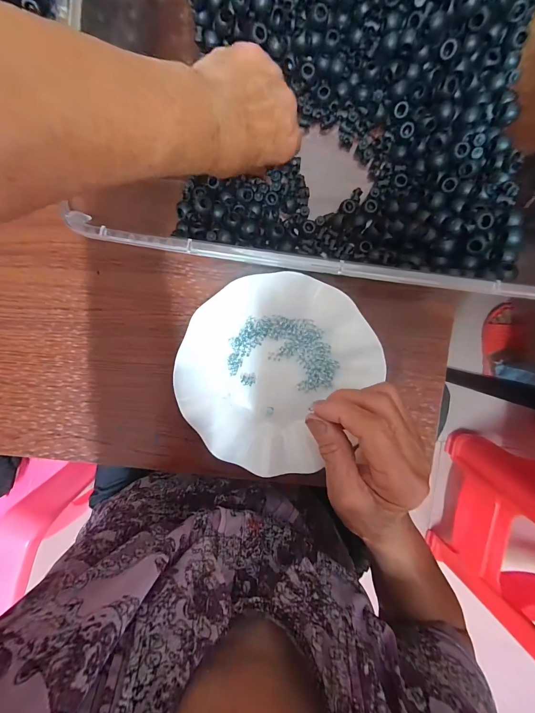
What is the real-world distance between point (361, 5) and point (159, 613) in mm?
451

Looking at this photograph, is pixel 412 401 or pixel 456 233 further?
pixel 412 401

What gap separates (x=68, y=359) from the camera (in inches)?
12.44

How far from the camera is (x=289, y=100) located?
213mm

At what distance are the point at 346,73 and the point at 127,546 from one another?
41.8 cm

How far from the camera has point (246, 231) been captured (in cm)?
26.5

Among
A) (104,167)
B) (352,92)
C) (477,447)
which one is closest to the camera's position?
(104,167)

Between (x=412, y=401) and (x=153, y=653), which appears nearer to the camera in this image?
(x=153, y=653)

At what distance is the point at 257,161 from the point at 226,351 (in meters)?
0.158

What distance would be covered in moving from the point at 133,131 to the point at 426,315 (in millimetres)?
276

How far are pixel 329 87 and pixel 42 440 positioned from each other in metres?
0.434

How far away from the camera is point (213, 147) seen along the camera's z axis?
17.6 centimetres

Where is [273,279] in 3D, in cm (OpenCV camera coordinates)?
(0.6, -7.0, 27.8)

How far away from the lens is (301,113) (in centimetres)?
27.5

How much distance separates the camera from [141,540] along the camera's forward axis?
0.230 m

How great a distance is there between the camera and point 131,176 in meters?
0.146

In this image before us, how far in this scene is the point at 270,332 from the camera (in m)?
0.296

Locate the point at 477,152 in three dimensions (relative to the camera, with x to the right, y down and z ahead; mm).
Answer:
(169, -164, 249)

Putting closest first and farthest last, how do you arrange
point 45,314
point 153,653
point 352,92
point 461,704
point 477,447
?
point 153,653 → point 461,704 → point 352,92 → point 45,314 → point 477,447

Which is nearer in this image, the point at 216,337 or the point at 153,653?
the point at 153,653

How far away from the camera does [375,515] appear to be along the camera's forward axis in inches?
7.97

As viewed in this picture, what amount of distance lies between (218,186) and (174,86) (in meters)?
0.125

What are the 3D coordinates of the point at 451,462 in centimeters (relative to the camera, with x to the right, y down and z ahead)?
(48.3, 27.8, 81.4)
